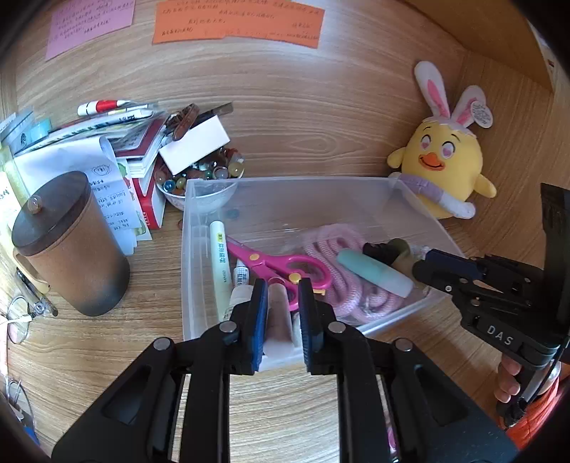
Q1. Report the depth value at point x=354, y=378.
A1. 2.0 inches, roughly.

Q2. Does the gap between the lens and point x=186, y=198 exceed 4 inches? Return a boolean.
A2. true

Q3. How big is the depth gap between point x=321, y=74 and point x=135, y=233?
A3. Close to 1.3 inches.

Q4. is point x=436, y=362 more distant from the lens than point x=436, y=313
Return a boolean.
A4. false

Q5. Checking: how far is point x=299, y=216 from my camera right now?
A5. The camera is 10.2 inches from point x=299, y=216.

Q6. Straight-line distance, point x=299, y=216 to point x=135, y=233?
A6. ~7.8 inches

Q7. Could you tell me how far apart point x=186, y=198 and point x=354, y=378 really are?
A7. That's roughly 6.7 inches.

